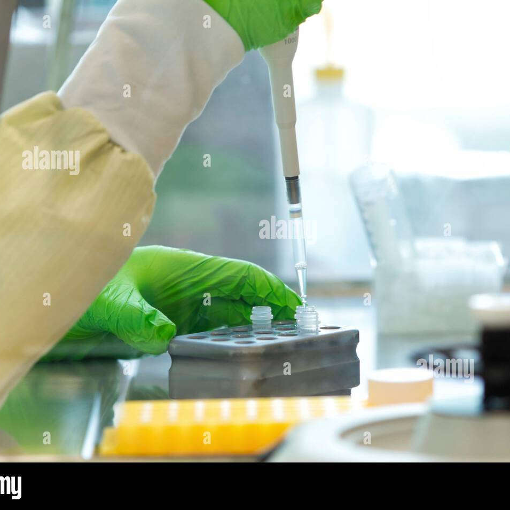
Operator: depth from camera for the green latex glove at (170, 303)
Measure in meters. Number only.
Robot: 0.726
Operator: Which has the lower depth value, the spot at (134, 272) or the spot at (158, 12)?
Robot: spot at (158, 12)
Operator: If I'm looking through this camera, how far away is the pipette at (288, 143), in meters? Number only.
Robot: 0.664
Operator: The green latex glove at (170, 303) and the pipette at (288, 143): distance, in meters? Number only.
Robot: 0.126
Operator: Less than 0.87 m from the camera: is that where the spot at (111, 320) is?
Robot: Yes.
